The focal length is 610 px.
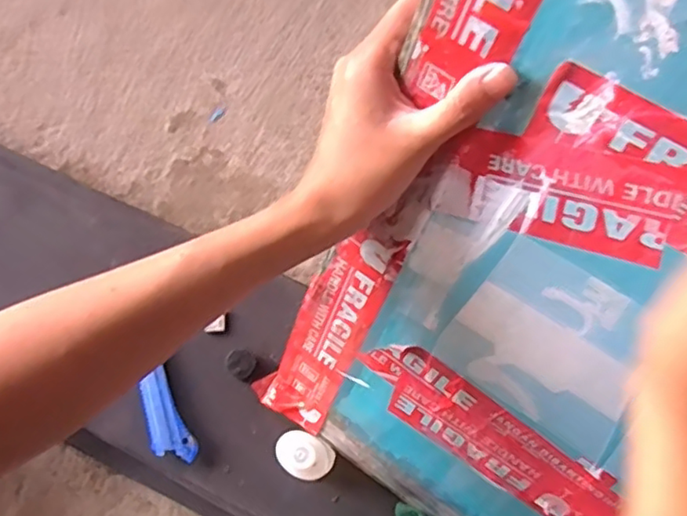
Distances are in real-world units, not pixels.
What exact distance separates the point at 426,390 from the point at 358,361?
0.168 ft

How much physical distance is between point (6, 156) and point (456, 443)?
0.472 metres

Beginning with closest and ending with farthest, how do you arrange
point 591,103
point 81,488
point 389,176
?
point 591,103 → point 389,176 → point 81,488

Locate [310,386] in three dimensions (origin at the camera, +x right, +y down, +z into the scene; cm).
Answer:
(-2.4, 9.7, 45.8)

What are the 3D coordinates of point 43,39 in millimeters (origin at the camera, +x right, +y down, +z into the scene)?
(-326, -237, 680)

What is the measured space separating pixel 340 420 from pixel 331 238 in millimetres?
212

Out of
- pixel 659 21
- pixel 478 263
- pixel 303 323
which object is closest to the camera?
pixel 659 21

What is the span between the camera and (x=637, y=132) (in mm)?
241

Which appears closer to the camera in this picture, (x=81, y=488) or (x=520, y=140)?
(x=520, y=140)

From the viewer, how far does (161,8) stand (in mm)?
690

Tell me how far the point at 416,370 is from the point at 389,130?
169 mm

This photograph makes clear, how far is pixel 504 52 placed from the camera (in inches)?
9.88

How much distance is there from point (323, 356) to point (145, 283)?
0.178m

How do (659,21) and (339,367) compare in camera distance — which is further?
(339,367)

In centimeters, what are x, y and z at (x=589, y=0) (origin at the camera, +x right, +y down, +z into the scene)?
(9.0, -9.4, 22.5)

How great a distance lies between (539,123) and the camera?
26.0 centimetres

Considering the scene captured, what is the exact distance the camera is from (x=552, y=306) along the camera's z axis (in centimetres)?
30.6

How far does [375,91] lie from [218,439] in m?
0.337

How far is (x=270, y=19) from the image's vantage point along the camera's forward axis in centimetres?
68.8

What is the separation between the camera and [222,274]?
286 mm

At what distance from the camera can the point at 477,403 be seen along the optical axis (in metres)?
0.372

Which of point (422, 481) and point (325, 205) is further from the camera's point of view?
point (422, 481)

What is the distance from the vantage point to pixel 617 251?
270 millimetres
